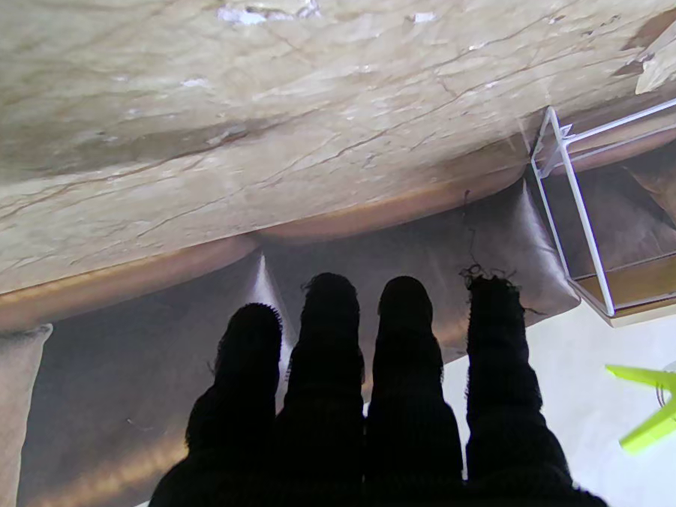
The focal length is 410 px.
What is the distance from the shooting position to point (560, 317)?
0.589 m

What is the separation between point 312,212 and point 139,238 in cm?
18.5

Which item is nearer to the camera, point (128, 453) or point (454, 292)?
point (128, 453)

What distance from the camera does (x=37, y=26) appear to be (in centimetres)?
11.1

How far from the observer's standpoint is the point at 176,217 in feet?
1.119

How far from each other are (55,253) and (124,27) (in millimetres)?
280

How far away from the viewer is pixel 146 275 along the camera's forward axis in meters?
0.466

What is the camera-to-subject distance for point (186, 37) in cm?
12.9

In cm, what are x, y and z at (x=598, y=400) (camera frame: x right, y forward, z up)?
(38.8, 56.6, -22.0)

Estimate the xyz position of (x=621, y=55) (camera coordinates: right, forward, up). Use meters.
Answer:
(0.177, 0.238, 0.124)

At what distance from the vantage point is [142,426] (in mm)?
423

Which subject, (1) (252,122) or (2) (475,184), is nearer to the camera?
(1) (252,122)

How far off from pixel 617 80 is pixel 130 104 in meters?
0.323

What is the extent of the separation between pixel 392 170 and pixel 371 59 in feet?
0.741

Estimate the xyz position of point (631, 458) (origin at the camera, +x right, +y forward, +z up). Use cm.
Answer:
(43.2, 55.2, -30.3)

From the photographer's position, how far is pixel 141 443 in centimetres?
41.8

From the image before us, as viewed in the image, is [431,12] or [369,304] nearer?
[431,12]

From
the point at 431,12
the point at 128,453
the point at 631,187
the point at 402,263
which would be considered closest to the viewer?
the point at 431,12

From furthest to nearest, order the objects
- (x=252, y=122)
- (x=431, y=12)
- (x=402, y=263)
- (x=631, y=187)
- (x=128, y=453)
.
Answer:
(x=631, y=187), (x=402, y=263), (x=128, y=453), (x=252, y=122), (x=431, y=12)

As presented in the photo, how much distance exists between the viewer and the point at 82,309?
446 mm

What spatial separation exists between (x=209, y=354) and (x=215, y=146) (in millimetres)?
295

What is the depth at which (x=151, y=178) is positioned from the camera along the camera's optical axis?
23.9 centimetres

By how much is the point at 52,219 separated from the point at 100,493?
0.285m
